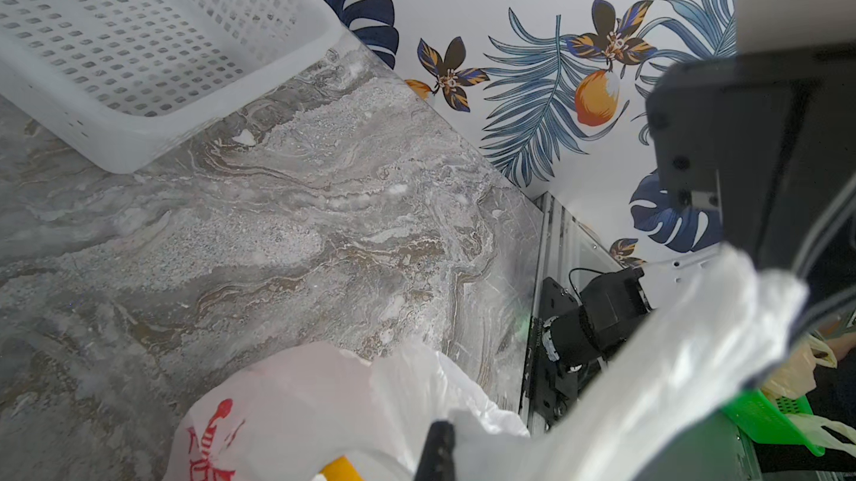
Could the gripper sweep through the whole left half of the photo and hit the small orange fruit at pixel (596, 96)?
no
Would a gripper nudging the small orange fruit at pixel (596, 96) straight to the image's vertical midline push it right or left?
left
